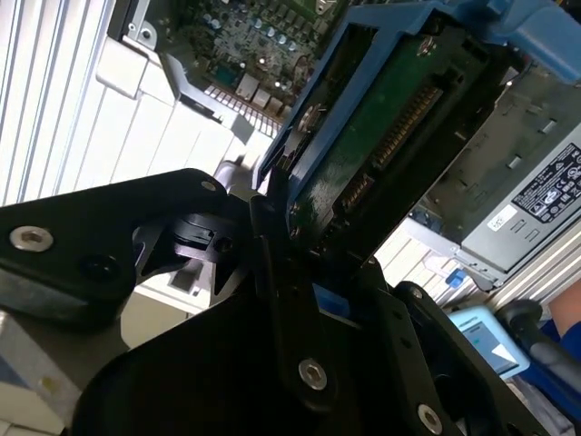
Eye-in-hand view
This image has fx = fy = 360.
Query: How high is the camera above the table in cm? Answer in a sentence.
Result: The camera is at 44.6 cm.
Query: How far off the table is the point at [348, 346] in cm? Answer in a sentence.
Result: It's 38.5 cm up.
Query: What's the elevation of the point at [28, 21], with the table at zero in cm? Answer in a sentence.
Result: Its height is 0.0 cm.
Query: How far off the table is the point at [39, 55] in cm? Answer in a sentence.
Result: It's 0.0 cm up.
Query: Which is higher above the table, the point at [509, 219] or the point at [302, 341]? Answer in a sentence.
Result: The point at [302, 341] is higher.
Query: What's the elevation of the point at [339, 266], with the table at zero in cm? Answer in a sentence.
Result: It's 35.7 cm up.
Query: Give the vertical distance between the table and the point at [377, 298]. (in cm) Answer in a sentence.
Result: It's 37.1 cm up.
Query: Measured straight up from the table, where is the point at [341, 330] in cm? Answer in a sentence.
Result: It's 38.0 cm up.
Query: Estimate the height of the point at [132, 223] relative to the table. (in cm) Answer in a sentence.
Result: Its height is 37.4 cm.
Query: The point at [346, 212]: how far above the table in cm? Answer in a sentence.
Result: It's 35.5 cm up.
